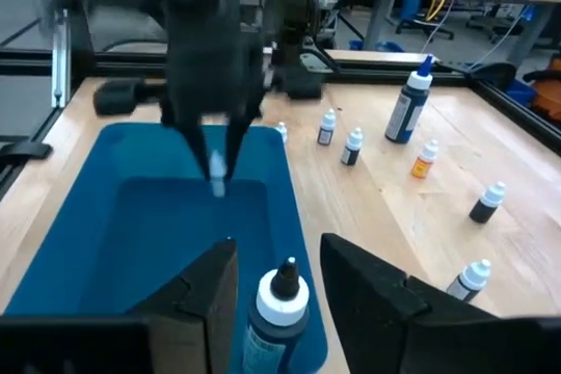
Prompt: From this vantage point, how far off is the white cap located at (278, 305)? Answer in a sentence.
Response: The depth of the white cap located at (278, 305) is 176 millimeters.

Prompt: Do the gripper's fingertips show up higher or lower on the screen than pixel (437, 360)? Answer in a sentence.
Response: In the picture, the gripper's fingertips appear higher than pixel (437, 360).

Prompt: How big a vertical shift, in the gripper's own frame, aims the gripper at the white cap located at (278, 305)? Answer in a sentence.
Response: The TCP, moving up or down in the tool frame to center on the white cap located at (278, 305), needs to go 63 millimeters down.

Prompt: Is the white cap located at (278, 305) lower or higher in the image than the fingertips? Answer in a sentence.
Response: In the image, the white cap located at (278, 305) appears lower than the fingertips.

